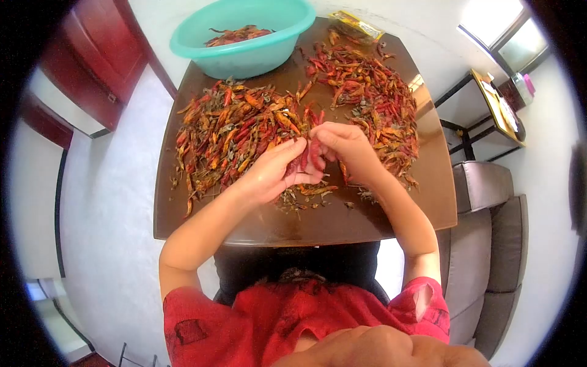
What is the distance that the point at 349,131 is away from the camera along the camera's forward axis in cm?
27.6

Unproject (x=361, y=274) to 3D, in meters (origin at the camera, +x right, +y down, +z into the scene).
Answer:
(0.190, 0.261, 0.493)

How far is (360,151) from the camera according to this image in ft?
0.906

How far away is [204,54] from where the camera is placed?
27.7 centimetres

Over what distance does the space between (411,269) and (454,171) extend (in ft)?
2.335

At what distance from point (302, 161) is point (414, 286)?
297 mm

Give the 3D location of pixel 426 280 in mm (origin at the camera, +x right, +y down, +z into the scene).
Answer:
(230, 167, 247)

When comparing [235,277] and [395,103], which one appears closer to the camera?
[395,103]

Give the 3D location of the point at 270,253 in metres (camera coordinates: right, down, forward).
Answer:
(-0.074, 0.180, 0.482)

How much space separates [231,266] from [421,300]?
18.48 inches

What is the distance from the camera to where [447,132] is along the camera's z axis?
1.339 meters

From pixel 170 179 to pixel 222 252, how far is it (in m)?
0.247

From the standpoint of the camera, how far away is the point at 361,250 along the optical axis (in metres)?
0.488

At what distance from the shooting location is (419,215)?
28.4 cm

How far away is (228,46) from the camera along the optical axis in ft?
0.884

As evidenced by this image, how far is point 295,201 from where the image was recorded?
35.2 cm

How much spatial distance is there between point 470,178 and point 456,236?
0.306m

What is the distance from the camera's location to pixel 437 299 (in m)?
0.201

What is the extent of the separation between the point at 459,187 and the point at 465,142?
112.3 centimetres
